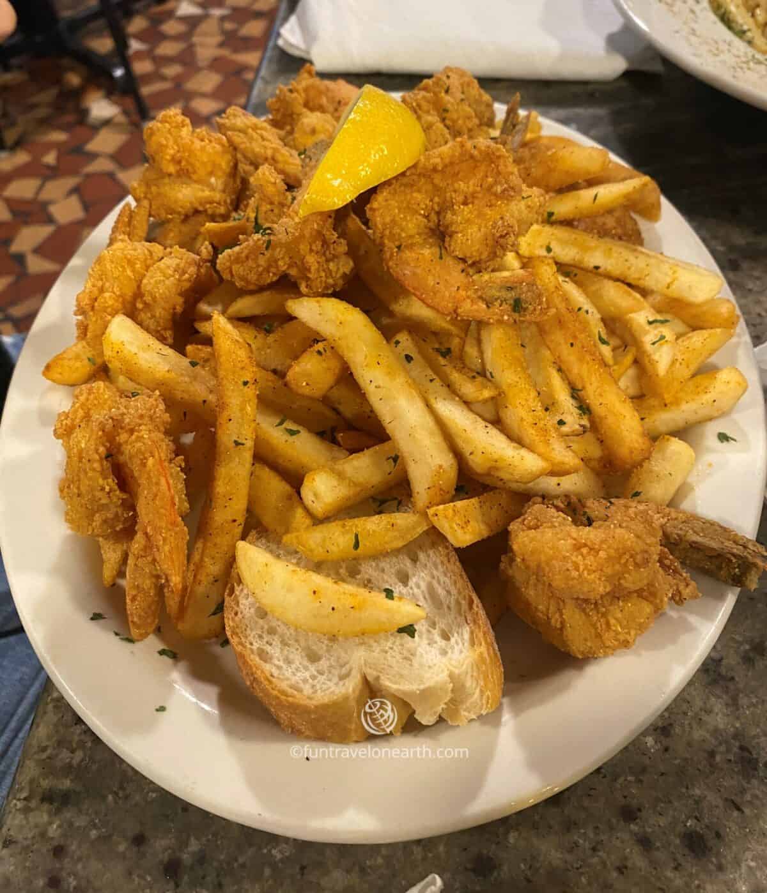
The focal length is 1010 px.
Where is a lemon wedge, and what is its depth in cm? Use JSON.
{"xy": [365, 150], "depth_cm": 32.1}
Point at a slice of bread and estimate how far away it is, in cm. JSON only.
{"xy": [372, 663], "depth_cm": 31.0}
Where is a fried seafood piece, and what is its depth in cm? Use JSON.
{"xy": [127, 494], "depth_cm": 32.0}
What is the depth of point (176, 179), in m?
0.400
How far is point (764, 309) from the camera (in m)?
0.439
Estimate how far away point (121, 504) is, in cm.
31.8
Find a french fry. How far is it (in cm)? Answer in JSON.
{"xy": [222, 485], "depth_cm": 32.0}
